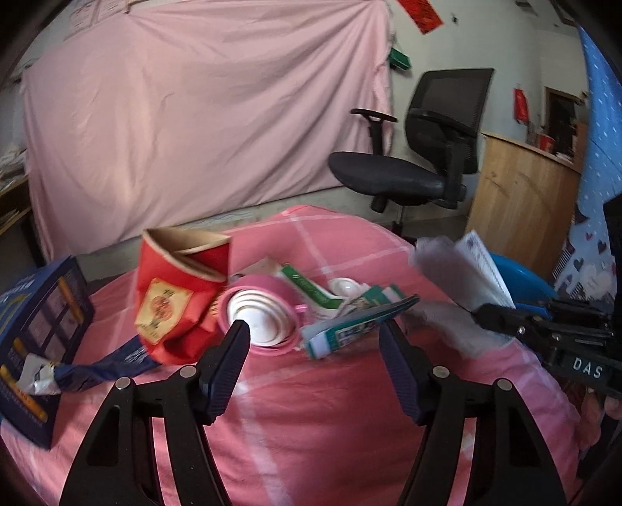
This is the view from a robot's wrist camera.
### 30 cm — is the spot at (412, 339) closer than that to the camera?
Yes

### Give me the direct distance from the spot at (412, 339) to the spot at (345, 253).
12.8 cm

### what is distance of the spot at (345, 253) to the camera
26.2 cm

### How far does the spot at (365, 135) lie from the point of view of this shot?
107.6 cm

